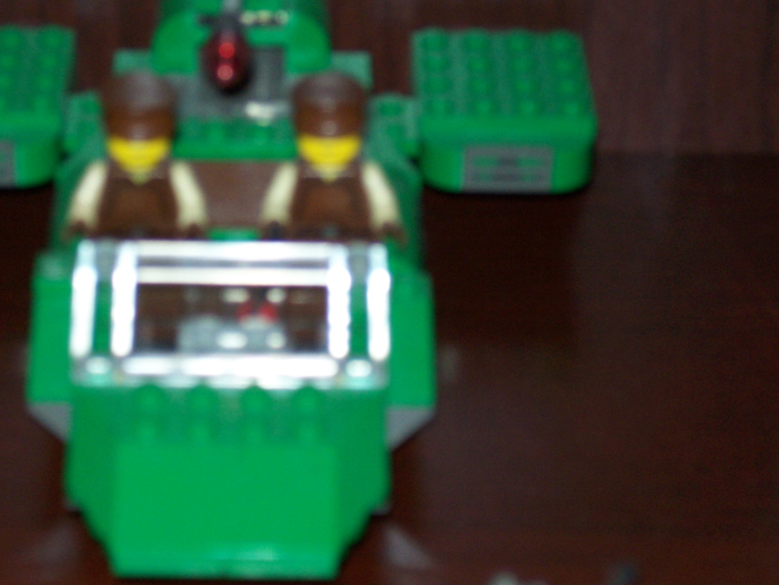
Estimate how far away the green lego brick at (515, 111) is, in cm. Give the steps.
Opposite edges: (419, 110), (595, 111)
Actual span ≈ 3.3 cm
Apparent span = √((595 - 419)² + (111 - 110)²) = 176 px
Focal length ≈ 2530 px
Distance from the camera = focal length · actual span / apparent span = 2530 · 3.3 / 176 = 47.4 cm
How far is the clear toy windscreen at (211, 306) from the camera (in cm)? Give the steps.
Opposite edges: (70, 314), (388, 314)
Actual span ≈ 4.9 cm
Apparent span = 388 - 70 = 318 px
Distance from the camera = focal length · actual span / apparent span = 2530 · 4.9 / 318 = 39.0 cm
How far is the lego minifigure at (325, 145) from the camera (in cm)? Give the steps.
Opposite edges: (331, 72), (331, 239)
Actual span ≈ 2.8 cm
Apparent span = 239 - 72 = 167 px
Distance from the camera = focal length · actual span / apparent span = 2530 · 2.8 / 167 = 42.4 cm
